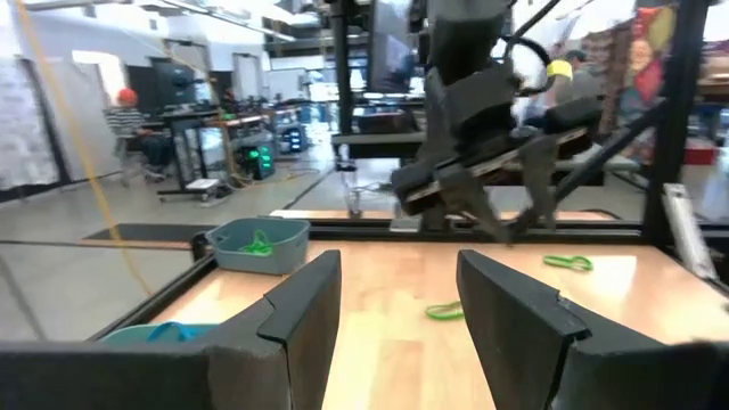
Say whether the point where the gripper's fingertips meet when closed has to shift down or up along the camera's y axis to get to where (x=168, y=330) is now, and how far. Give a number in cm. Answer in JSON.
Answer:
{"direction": "down", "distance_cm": 9.7}

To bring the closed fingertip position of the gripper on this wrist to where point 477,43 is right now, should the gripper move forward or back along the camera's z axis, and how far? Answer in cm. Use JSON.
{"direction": "forward", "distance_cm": 20.5}

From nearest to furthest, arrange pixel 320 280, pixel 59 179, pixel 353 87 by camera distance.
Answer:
pixel 320 280, pixel 353 87, pixel 59 179

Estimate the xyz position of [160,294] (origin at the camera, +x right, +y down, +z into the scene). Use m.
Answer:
(-0.286, 0.118, 0.506)

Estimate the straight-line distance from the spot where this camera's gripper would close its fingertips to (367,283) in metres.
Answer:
0.440

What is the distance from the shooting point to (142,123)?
4.802 metres

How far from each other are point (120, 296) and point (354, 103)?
210.5 centimetres

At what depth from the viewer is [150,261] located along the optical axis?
2.774m

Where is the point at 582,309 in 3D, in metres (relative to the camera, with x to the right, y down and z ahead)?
(0.041, 0.019, 0.070)

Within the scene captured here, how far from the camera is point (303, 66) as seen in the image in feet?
17.093

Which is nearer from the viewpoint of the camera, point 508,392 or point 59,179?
point 508,392

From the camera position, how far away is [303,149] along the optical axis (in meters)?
5.547

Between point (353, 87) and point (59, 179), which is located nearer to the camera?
point (353, 87)

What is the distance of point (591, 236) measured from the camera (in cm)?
62.7

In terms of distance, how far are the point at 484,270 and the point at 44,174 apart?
20.870 ft

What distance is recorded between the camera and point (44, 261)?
2868mm

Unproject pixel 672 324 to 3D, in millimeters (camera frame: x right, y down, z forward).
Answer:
(345, 130, 413)

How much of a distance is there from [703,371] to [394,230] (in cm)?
64.9

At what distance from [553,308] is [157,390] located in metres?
0.065

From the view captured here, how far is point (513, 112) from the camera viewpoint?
30.2cm

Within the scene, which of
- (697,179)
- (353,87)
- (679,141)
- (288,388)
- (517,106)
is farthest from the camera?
(697,179)

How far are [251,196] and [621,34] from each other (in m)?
4.246

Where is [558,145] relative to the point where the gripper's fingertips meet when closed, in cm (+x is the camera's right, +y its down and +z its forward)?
(15.0, -7.2, 19.8)

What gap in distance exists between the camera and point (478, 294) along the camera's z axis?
92 mm

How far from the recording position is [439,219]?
67.3 cm

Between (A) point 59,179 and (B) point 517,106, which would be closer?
(B) point 517,106

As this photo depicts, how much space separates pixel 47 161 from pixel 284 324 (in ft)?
20.987
